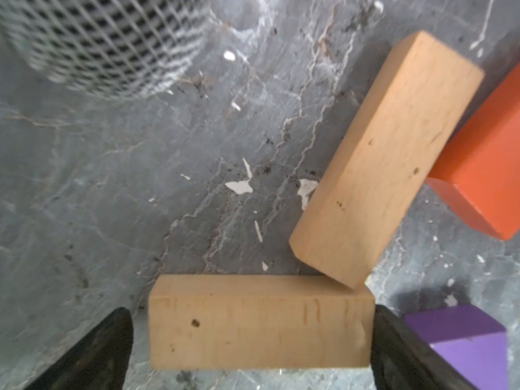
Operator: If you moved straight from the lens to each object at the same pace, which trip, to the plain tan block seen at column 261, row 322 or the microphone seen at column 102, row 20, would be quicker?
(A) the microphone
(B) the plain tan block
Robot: A
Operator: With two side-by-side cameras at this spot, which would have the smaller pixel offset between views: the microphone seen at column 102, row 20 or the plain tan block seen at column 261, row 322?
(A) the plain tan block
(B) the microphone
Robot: A
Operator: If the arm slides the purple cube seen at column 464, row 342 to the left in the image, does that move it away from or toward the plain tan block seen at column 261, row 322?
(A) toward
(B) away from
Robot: A
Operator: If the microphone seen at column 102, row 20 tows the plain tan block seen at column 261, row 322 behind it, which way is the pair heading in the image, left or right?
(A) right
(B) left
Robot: B
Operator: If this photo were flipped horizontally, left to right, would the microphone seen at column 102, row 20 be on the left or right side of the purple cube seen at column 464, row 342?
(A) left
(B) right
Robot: B
